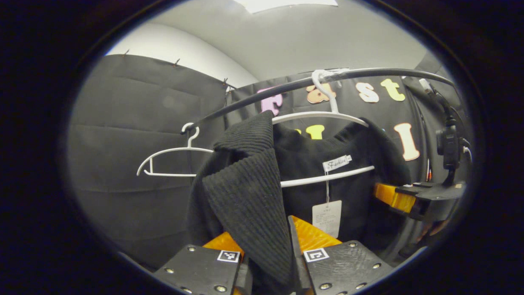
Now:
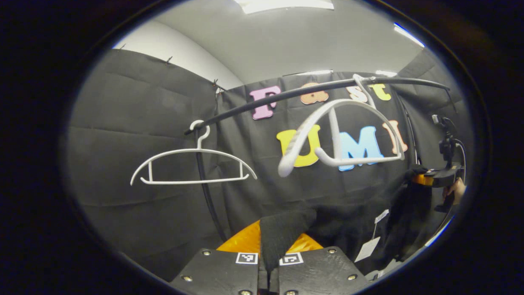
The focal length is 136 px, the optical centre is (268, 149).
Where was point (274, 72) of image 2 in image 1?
[288, 70]
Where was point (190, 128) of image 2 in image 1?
[182, 130]
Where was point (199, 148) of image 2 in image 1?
[189, 147]
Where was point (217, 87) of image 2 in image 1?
[228, 86]
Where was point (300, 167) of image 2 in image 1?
hidden
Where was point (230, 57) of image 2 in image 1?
[243, 55]
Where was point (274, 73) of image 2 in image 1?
[288, 71]
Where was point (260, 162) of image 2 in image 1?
hidden
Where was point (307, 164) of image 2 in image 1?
hidden
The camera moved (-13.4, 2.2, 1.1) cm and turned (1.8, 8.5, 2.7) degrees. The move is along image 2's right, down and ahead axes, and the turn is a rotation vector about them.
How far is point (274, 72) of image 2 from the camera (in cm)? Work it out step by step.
Match in image 1: (288, 70)
Lens distortion: too large to triangulate
Depth by eye ~ 229.1 cm
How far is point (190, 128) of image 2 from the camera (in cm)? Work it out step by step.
Match in image 1: (182, 130)
Lens distortion: too large to triangulate
Depth by eye ~ 34.9 cm
